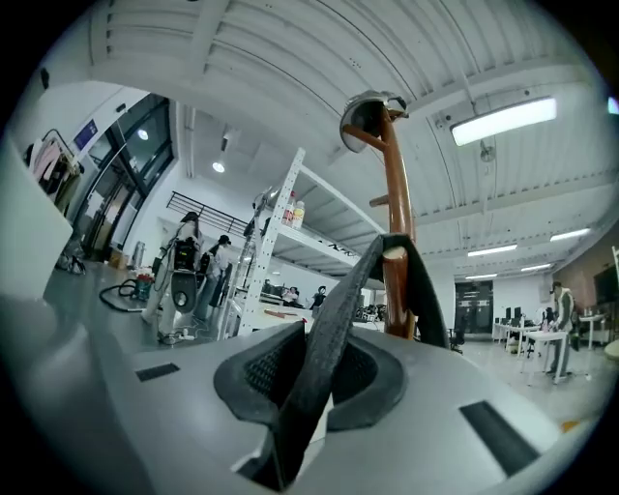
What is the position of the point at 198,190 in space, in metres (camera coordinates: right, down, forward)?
(-4.877, -2.498, 5.063)

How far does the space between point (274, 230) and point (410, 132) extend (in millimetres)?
1826

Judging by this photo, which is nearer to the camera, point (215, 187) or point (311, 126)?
point (311, 126)

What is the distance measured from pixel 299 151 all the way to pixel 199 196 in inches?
257.94

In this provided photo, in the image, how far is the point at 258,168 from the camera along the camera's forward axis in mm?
4218

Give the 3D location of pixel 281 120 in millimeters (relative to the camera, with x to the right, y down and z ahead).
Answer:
(-351, -1464, 1319)

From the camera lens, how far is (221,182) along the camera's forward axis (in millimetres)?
5297

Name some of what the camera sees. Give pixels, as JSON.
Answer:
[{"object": "grey cap", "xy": [372, 105]}]

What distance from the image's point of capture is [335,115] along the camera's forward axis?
1.227m

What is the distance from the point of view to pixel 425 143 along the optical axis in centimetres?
122.5

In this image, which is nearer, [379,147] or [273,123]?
[379,147]

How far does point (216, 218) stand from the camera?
17.769 feet

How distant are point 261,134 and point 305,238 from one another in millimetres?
1514

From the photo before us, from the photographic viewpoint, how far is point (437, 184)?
1672 millimetres

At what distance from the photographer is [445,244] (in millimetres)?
3009

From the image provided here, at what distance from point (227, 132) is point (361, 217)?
461.2 cm

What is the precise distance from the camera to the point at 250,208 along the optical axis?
19.442 feet

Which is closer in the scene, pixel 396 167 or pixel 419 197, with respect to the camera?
pixel 396 167
